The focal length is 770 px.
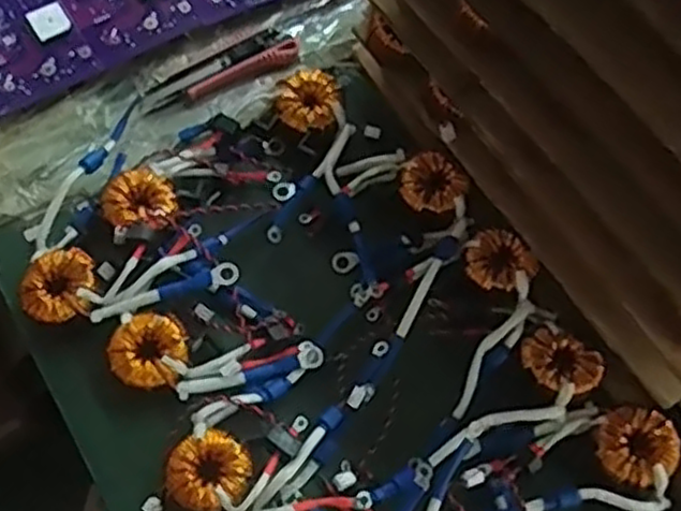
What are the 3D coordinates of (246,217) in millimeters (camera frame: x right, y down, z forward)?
(-78, -31, 631)

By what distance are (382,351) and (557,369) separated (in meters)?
0.131

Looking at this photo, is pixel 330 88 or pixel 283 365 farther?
pixel 330 88

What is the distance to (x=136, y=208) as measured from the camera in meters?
0.603

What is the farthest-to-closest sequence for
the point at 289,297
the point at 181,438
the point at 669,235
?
1. the point at 289,297
2. the point at 181,438
3. the point at 669,235

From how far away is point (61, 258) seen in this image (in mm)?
587

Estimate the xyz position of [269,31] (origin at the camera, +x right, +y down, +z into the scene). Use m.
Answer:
(-0.065, -0.204, 0.703)

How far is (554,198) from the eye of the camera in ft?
1.856

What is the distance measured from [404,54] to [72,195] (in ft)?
0.980

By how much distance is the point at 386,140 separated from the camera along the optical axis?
2.269 feet

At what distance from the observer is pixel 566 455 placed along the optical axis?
0.574 m

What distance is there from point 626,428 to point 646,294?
0.346 feet

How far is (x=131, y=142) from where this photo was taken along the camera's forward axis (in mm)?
662

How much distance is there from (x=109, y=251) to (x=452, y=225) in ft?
0.903

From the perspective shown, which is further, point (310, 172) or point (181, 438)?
point (310, 172)

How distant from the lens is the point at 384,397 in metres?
0.590

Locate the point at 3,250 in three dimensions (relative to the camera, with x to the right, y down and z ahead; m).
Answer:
(-0.278, -0.004, 0.624)

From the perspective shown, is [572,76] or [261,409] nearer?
[572,76]

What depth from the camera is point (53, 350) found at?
23.36 inches

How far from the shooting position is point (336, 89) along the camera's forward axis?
0.675 m

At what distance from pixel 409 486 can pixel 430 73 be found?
0.314m

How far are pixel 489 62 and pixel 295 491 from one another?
33.7cm

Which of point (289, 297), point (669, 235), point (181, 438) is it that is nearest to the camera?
point (669, 235)
